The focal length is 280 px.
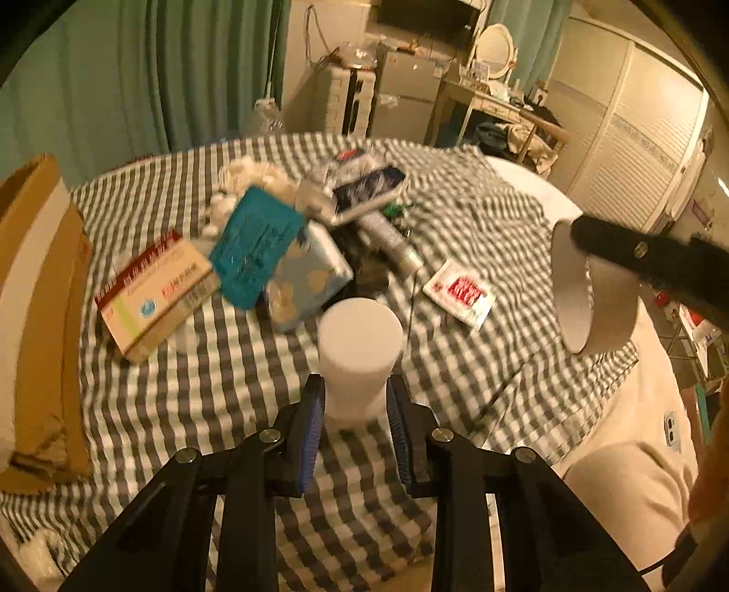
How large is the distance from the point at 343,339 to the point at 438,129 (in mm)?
2179

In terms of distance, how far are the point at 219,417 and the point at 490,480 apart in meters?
0.168

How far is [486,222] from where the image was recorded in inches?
13.46

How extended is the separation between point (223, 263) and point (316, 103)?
1709mm

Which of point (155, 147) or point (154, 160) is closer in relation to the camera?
point (154, 160)

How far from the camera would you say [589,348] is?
0.101 meters

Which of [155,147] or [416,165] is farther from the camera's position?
[155,147]

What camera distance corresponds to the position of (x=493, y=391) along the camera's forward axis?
8.14 inches

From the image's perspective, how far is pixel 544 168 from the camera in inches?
48.75

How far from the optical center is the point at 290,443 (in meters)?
0.075

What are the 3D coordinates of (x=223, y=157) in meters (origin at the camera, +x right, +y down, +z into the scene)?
(-0.190, -0.221, 0.329)

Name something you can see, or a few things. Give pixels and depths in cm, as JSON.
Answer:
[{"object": "white tube", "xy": [387, 237], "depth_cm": 25.4}, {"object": "teal packet", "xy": [255, 246], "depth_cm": 21.0}, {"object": "red-and-white medicine box", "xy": [160, 292], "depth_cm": 17.7}, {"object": "red-and-white sachet", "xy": [460, 292], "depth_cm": 24.3}, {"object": "tissue pack", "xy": [310, 278], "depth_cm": 18.9}]

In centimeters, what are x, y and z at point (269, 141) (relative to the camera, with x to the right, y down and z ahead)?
(-13.0, -25.7, 35.5)

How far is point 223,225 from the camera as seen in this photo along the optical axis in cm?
23.7

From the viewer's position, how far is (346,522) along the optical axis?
136mm

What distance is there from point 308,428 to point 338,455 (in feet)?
0.319

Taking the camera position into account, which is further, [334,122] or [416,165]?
[334,122]

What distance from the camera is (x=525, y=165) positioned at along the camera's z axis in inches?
49.62
